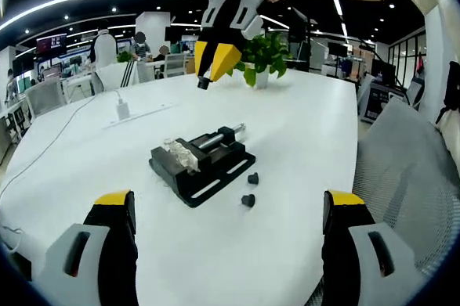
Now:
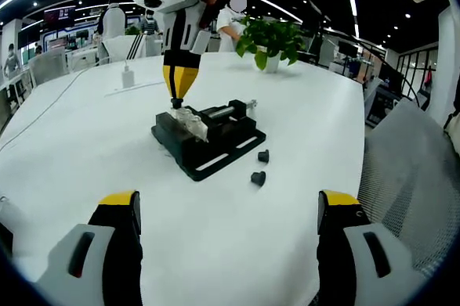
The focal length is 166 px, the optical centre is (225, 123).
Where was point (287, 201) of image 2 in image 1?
[276, 219]
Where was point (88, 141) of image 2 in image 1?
[92, 175]
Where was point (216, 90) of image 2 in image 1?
[206, 117]
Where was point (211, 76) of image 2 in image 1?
[203, 99]
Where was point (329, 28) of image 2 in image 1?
[317, 31]
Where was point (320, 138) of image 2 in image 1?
[311, 151]
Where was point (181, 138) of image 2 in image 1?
[174, 170]
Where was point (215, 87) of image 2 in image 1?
[207, 111]
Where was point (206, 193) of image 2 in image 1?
[201, 219]
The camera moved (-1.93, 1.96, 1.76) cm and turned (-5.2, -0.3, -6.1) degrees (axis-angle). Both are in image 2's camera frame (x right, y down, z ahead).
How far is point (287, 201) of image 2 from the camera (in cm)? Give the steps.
Same point in image 1: (276, 219)
Lens distortion: too large to triangulate
Depth by eye: about 17.1 cm
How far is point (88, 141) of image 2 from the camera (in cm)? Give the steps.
Same point in image 1: (92, 175)
Lens distortion: too large to triangulate
Depth by eye: about 21.5 cm
